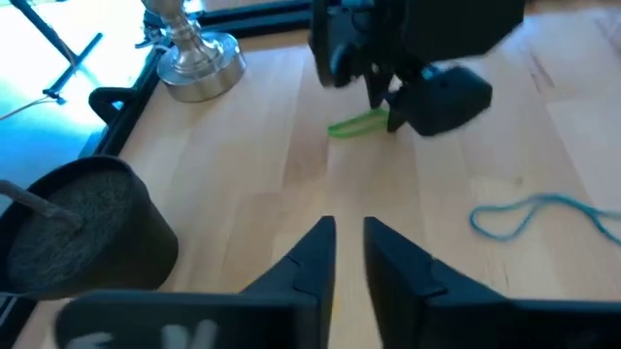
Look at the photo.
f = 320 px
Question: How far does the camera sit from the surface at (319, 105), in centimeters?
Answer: 40.4

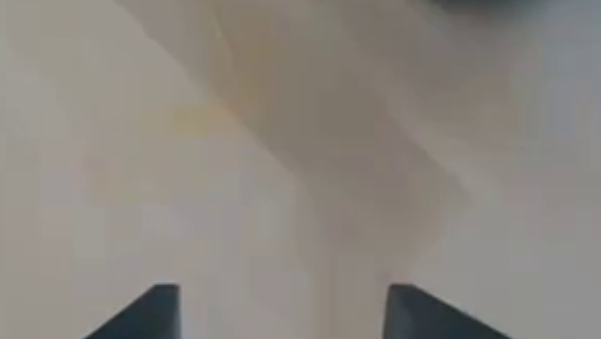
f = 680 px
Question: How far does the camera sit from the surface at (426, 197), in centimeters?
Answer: 30.2

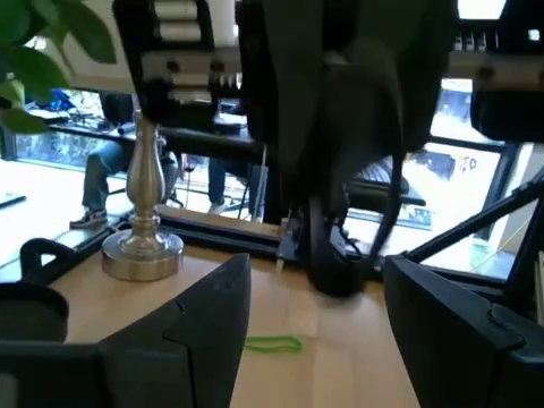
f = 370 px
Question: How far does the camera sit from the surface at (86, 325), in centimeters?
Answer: 44.8

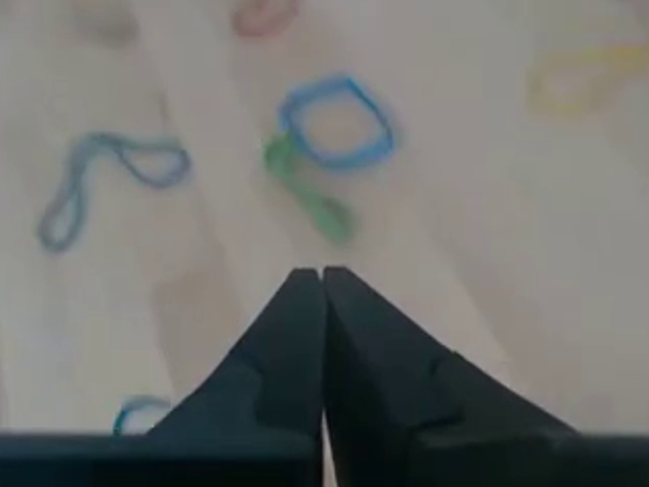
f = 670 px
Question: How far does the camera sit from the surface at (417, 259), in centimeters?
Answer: 31.4

